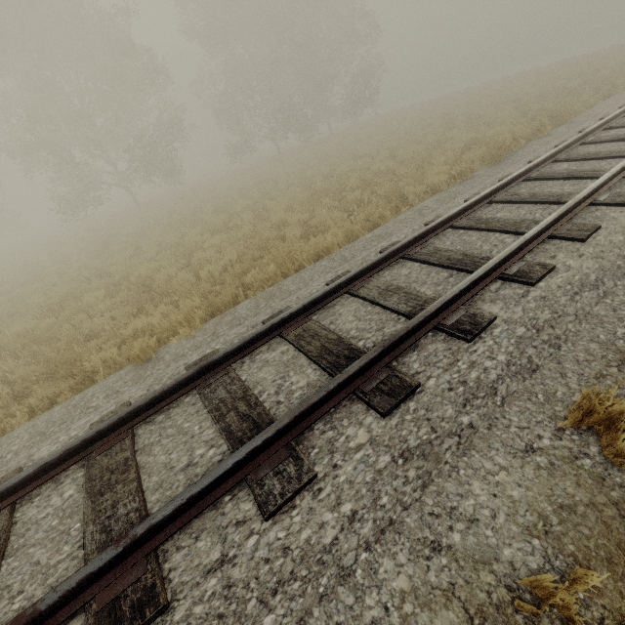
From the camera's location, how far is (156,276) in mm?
8797

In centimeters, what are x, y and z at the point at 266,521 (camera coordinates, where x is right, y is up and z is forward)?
(-34, -153, 228)

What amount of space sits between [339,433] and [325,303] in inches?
84.2

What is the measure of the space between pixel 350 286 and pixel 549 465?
122 inches

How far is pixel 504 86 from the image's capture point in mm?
27188

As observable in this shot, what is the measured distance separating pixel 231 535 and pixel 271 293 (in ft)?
13.4

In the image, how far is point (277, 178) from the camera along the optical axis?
20.0m

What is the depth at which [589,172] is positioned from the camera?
5.76 meters

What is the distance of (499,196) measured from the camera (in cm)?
600

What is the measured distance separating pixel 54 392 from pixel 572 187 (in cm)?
995

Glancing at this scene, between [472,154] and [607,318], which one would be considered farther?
[472,154]

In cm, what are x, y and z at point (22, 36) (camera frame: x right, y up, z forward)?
(-1788, 1704, 1930)

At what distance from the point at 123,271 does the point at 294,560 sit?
10489mm

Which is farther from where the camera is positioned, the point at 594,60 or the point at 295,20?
the point at 295,20

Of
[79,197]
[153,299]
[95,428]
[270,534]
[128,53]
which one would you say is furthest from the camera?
[79,197]

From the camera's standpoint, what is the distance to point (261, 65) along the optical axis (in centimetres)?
3006

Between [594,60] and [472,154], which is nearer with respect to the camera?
[472,154]

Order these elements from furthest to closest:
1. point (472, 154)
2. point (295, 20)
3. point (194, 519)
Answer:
point (295, 20) → point (472, 154) → point (194, 519)

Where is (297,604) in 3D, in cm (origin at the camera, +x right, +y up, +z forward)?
(-9, -180, 193)

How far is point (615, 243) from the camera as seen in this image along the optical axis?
12.8 feet

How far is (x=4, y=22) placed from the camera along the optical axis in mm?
18172
